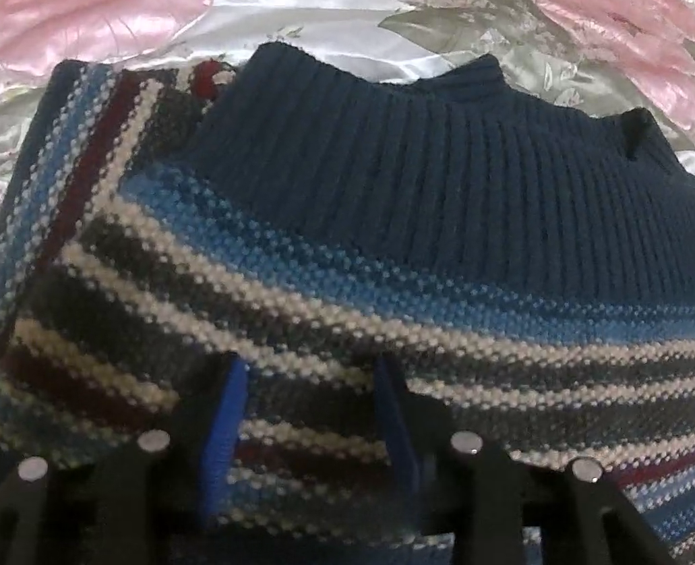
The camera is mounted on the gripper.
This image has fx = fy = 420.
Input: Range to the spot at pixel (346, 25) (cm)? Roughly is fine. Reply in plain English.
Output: The estimated depth of the spot at pixel (346, 25) from the camera is 19 cm.
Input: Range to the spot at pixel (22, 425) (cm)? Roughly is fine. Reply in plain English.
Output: The estimated depth of the spot at pixel (22, 425) from the camera is 8 cm.
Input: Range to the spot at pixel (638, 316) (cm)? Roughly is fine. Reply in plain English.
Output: The estimated depth of the spot at pixel (638, 316) from the camera is 14 cm.
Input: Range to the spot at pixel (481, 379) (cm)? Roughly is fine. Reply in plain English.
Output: The estimated depth of the spot at pixel (481, 379) from the camera is 13 cm.
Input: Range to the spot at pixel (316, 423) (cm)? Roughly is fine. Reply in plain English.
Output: The estimated depth of the spot at pixel (316, 423) from the camera is 11 cm.
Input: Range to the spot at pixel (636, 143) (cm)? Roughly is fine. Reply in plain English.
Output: The estimated depth of the spot at pixel (636, 143) from the camera is 21 cm.
